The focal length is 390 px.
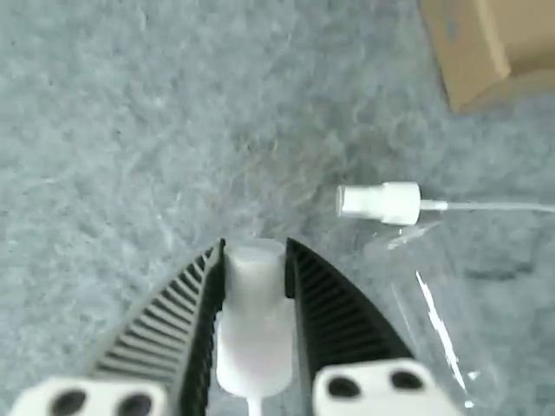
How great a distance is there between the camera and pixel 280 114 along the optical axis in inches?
8.86

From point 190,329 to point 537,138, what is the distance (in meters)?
0.22

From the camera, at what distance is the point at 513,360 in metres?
0.21

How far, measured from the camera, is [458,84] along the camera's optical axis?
0.22 m

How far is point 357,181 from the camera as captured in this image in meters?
0.22

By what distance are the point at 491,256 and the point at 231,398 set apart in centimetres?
16.1

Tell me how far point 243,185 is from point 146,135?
0.07 meters

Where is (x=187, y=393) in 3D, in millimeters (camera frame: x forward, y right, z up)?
(79, -18, -37)

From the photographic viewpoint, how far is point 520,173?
21.7 cm

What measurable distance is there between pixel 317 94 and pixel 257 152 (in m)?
0.05

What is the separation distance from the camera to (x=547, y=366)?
8.09 inches

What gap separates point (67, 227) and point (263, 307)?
0.15 m

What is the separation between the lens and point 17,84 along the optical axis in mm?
236

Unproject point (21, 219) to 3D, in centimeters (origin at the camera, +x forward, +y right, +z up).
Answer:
(22.7, -14.7, -0.5)

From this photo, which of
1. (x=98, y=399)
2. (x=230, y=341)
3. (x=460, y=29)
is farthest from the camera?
(x=460, y=29)

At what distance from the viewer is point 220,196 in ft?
0.73

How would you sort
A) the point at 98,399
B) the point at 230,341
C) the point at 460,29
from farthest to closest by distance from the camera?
the point at 460,29
the point at 230,341
the point at 98,399

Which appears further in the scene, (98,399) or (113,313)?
(113,313)

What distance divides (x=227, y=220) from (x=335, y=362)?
14.5cm

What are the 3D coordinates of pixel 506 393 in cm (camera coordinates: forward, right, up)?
(20.5, 12.1, -9.6)

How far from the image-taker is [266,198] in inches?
8.66

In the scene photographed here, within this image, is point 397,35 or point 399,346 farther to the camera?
point 397,35
